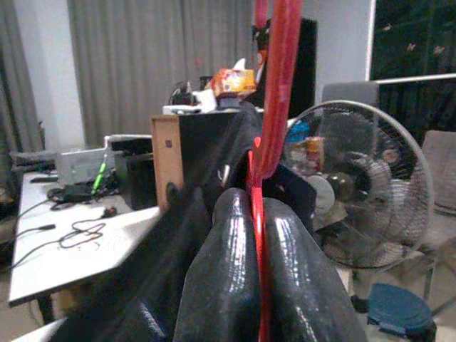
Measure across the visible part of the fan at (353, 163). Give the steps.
Physical size: about 39.7 cm
Edge pixels: (323, 103), (401, 259)
Size in the image = sqrt((401 - 323)^2 + (259 - 103)^2) = 174 px
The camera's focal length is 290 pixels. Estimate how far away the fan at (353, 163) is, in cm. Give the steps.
Depth = focal length * physical size / size in the image = 290 * 39.7 / 174 = 66.2 cm
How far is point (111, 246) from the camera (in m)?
0.798
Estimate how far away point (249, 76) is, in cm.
86.2
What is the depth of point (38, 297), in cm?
62.8
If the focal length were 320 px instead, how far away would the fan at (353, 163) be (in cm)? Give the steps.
Depth = focal length * physical size / size in the image = 320 * 39.7 / 174 = 73.0 cm
